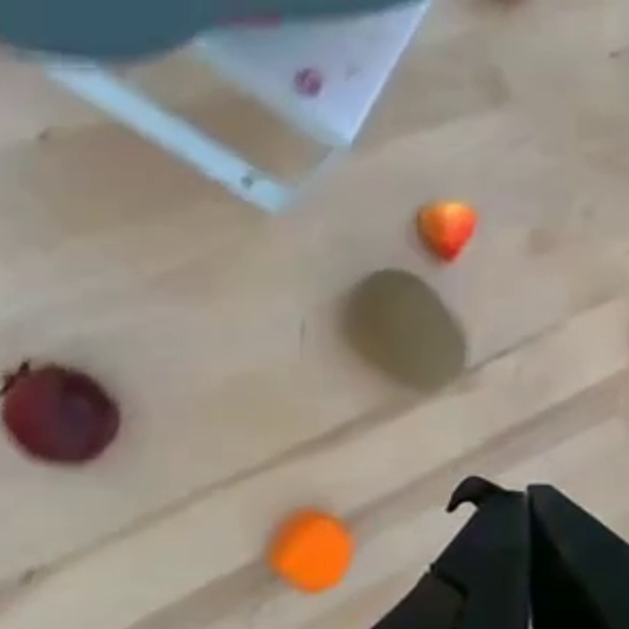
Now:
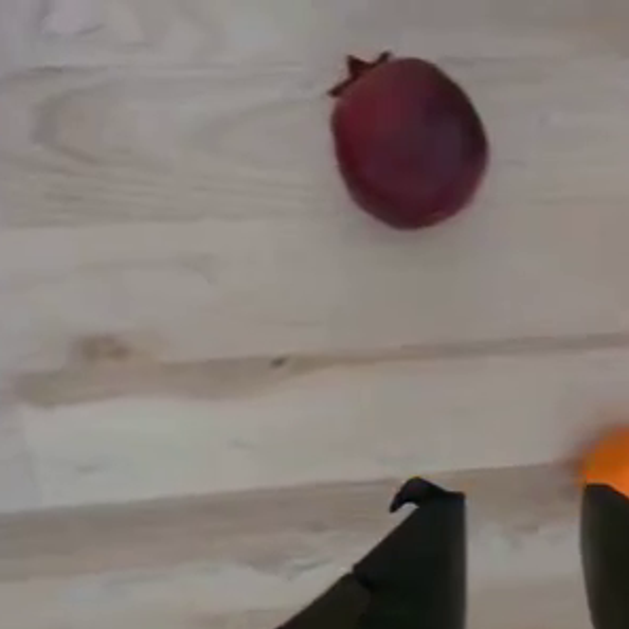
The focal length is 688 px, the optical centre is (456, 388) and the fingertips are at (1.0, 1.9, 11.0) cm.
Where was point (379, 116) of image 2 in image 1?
[31, 410]
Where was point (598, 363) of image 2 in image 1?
[254, 487]
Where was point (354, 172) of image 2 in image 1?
[26, 449]
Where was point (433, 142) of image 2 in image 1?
[72, 415]
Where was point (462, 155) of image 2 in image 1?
[96, 414]
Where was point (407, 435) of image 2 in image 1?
[140, 586]
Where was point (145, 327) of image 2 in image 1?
out of view
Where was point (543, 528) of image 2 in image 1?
[264, 606]
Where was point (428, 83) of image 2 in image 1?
[58, 381]
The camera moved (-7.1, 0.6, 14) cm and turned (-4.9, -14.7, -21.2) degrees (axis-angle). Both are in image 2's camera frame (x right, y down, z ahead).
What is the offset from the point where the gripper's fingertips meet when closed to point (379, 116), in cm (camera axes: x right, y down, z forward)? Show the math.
Same point in image 1: (31, 410)
Lens distortion: small
Without the rotation = (31, 410) rotated by (4.9, 14.7, 21.2) degrees = (268, 243)
Shift in y = 243 − 116 = 127 px
Pixels from centre = 243 − 388 = -145 px
Depth = (focal length × move down − pixels from centre × move ahead) ÷ shift = (688 × 0.6 − (-145) × 14) ÷ 127 = (412.8 − (-2030)) ÷ 127 = 2442.8 ÷ 127 = 19.2 cm
Right of the camera = (x − centre x) × depth ÷ focal length = (379 − 456) × 19.2 ÷ 688 = -2.1 cm
Down from the camera = (y − centre y) × depth ÷ focal length = (116 − 388) × 19.2 ÷ 688 = -7.6 cm
From the fingertips = (right, down, depth) − fingertips = (-2.1, -7.6, 19.2) − (1.0, 1.9, 11.0) = (-3.1, -9.5, 8.2) cm
Between the fingers? no
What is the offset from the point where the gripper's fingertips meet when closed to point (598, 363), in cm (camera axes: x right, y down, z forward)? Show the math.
Same point in image 1: (254, 487)
Lens distortion: small
Without the rotation = (254, 487) rotated by (4.9, 14.7, 21.2) degrees = (423, 381)
Shift in x = 423 − 598 = -175 px
Pixels from centre = 423 − 456 = -33 px
Depth = (focal length × move right − pixels from centre × move ahead) ÷ shift = (688 × (-7.1) − (-33) × 14) ÷ (-175) = (-4884.8 − (-462)) ÷ (-175) = -4422.8 ÷ (-175) = 25.3 cm
Right of the camera = (x − centre x) × depth ÷ focal length = (598 − 456) × 25.3 ÷ 688 = 5.2 cm
Down from the camera = (y − centre y) × depth ÷ focal length = (363 − 388) × 25.3 ÷ 688 = -0.9 cm
From the fingertips = (right, down, depth) − fingertips = (5.2, -0.9, 25.3) − (1.0, 1.9, 11.0) = (4.2, -2.8, 14.3) cm
Between the fingers? no
